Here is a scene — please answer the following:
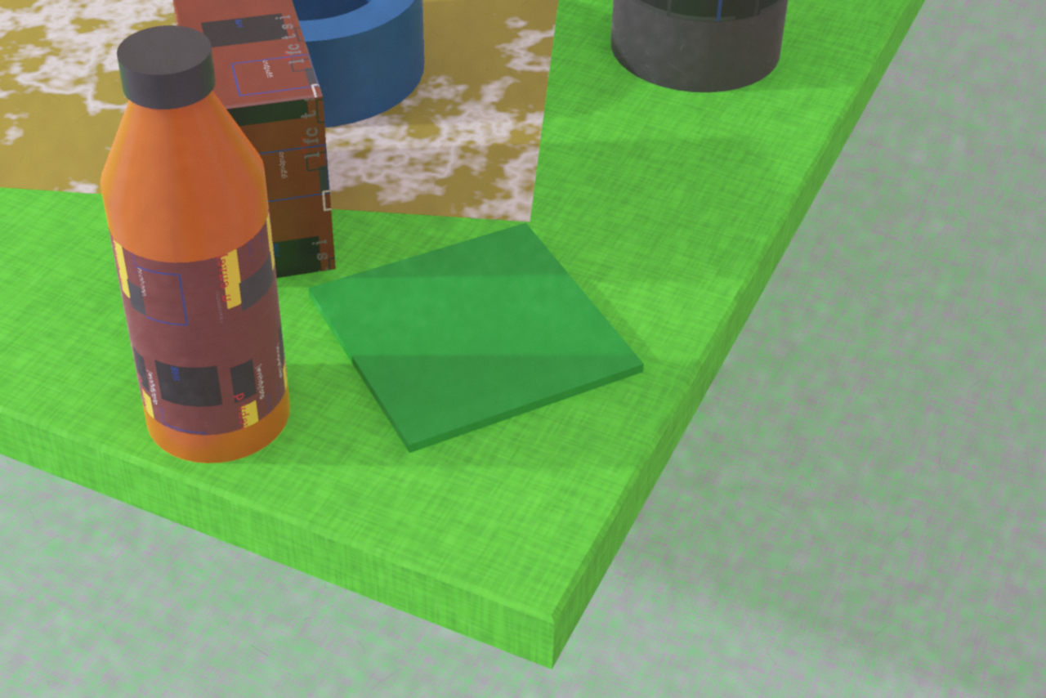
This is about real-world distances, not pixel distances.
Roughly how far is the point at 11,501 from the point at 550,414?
907 mm

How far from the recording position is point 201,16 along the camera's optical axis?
2.208 feet

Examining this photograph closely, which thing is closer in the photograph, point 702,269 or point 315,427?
point 315,427

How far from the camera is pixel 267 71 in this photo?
64.2cm

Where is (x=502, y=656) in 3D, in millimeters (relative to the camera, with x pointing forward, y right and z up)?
(1288, -16, -247)

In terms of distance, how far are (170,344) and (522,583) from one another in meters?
0.150

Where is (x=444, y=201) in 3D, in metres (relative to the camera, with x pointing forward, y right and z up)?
(0.728, -0.035, 0.067)

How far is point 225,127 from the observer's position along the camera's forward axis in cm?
53.2

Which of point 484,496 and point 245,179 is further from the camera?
point 484,496

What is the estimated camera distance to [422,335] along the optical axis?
0.654 metres

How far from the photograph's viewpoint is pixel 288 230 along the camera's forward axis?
0.670 m

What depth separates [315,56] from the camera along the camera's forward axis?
743 millimetres

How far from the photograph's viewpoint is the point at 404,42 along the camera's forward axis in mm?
771

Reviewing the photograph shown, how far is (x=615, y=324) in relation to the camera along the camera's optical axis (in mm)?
668

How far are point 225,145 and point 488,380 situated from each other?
156 millimetres

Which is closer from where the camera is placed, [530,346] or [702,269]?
[530,346]

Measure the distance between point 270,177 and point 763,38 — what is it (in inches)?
10.82
